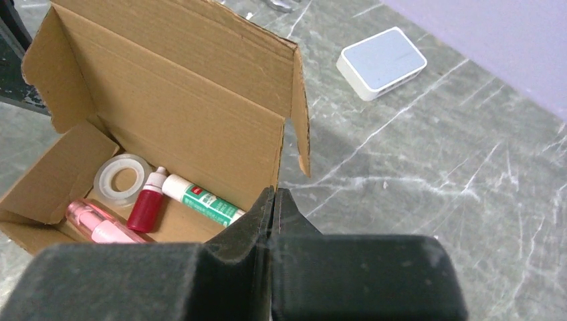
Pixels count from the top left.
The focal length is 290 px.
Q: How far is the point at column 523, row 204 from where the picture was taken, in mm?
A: 347 millimeters
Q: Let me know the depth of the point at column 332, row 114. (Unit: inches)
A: 13.6 inches
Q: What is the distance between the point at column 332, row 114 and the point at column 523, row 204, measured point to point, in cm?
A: 25.5 centimeters
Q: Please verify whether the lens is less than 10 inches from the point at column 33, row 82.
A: yes
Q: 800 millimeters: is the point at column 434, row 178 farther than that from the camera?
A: no
